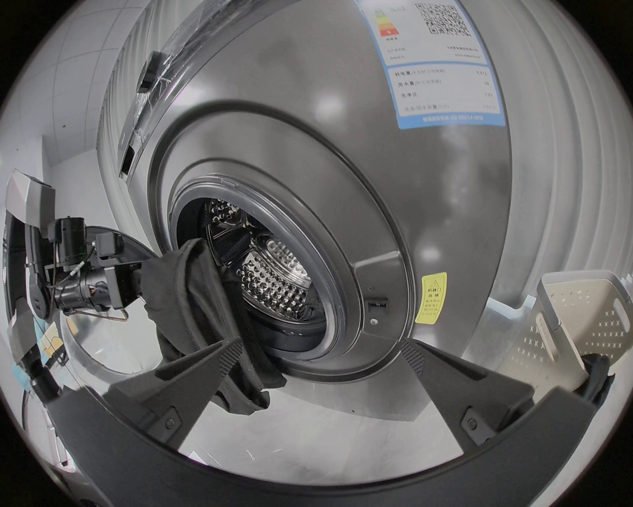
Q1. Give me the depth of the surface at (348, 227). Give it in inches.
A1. 4.8

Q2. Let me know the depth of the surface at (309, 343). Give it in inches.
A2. 11.4

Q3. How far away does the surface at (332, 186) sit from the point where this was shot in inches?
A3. 4.4

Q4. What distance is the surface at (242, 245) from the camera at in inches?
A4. 20.7

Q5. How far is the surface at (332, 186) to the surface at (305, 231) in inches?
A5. 1.7

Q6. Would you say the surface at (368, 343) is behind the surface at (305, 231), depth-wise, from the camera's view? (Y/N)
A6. Y

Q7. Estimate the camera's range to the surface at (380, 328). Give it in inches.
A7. 6.3

